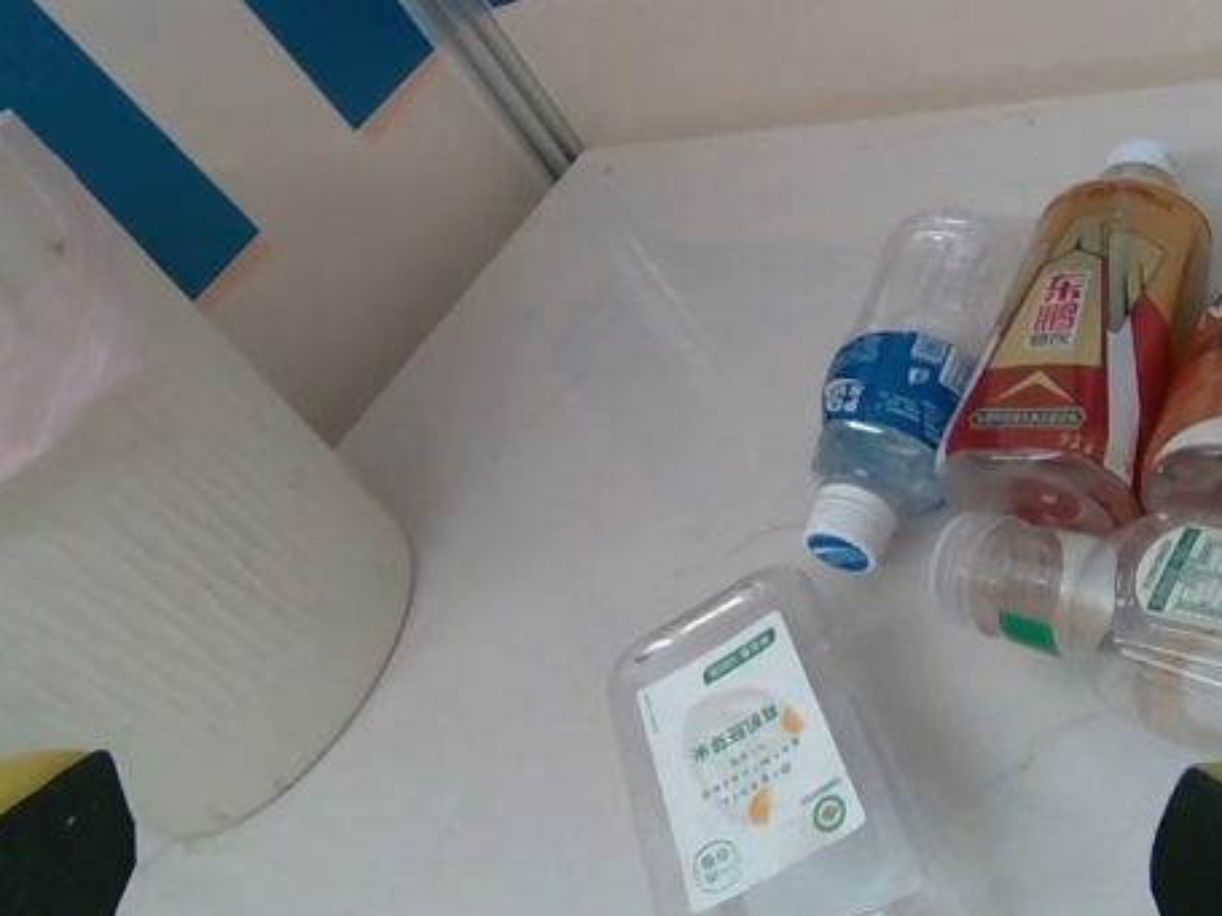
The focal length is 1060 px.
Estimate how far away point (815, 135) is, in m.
0.675
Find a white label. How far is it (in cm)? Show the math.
Location: (758, 793)
Opposite edges: (661, 794), (827, 724)
Size in pixels = √((827 - 661)² + (794 - 724)²) = 180 px
True size ≈ 5.9 cm
Distance from the camera = focal length × true size / size in pixels = 1060 × 5.9 / 180 = 34.7 cm
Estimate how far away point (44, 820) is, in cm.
8.2
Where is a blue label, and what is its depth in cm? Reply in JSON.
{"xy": [903, 382], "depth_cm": 39.6}
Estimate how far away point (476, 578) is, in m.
0.562
